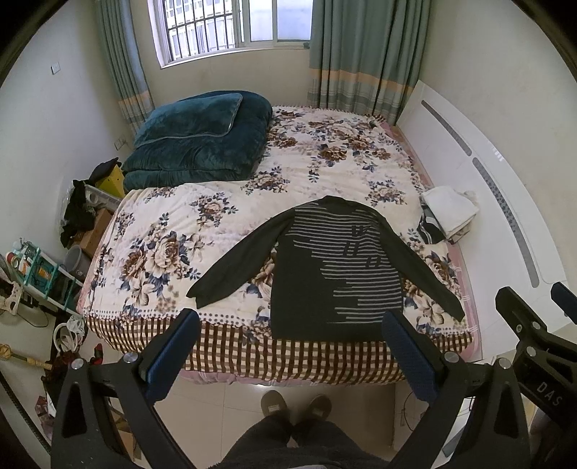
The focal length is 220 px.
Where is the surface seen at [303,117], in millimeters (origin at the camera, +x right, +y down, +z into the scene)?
(75, -880, 1349)

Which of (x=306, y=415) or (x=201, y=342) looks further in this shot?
(x=306, y=415)

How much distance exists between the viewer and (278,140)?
1.194 meters

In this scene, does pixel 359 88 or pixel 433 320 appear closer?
pixel 433 320

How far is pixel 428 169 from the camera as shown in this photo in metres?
1.163

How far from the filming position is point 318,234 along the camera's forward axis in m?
0.871

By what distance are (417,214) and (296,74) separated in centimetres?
139.3

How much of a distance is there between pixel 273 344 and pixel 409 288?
21.07 inches

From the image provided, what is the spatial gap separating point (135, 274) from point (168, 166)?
0.583 metres

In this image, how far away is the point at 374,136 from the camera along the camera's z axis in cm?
127.8

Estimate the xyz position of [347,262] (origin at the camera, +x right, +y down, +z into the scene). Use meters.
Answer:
(0.203, 0.063, 0.807)

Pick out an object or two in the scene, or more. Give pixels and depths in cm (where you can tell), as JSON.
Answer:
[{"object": "white headboard", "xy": [505, 201]}, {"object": "floral bed cover", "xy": [202, 224], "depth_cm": 88.5}, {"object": "folded teal quilt", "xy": [202, 140], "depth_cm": 98.8}]

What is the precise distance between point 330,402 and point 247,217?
37.88 inches

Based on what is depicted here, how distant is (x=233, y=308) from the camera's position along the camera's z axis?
0.700m

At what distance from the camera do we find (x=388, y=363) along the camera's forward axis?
2.001ft

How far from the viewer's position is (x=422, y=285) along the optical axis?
756 mm

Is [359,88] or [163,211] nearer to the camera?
[163,211]

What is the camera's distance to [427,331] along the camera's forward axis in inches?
26.10
